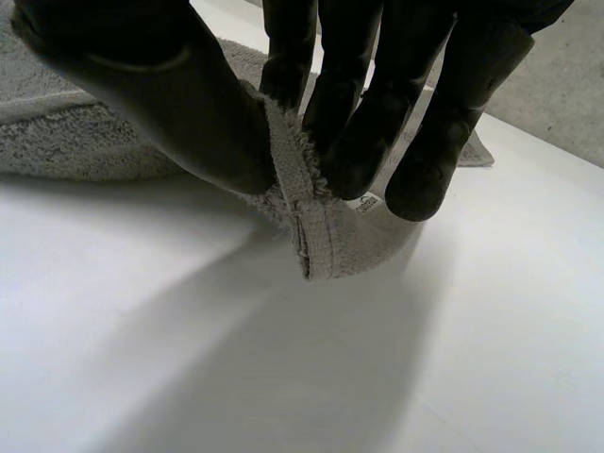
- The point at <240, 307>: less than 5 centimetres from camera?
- No.
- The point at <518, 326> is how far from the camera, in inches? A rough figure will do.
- 7 inches.
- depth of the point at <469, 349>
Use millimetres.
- 154 millimetres.
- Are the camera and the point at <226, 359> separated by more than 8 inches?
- No.
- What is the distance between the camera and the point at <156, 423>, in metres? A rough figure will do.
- 0.10 metres.
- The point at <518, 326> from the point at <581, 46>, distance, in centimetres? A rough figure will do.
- 49 centimetres.
